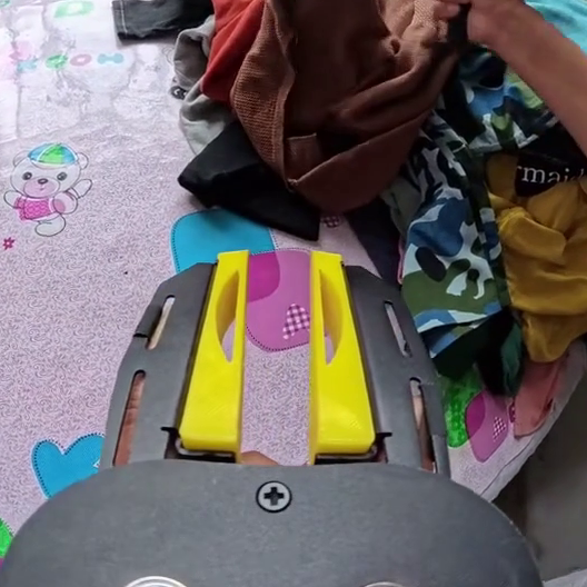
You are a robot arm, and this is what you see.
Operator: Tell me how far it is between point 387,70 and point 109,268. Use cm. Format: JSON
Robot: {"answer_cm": 39.9}
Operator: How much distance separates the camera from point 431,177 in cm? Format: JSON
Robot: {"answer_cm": 39.0}
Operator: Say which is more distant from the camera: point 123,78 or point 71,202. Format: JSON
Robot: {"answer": "point 123,78"}
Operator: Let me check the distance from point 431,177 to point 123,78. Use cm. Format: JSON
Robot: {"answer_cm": 48.4}
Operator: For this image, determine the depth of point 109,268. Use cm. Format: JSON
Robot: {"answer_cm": 29.8}
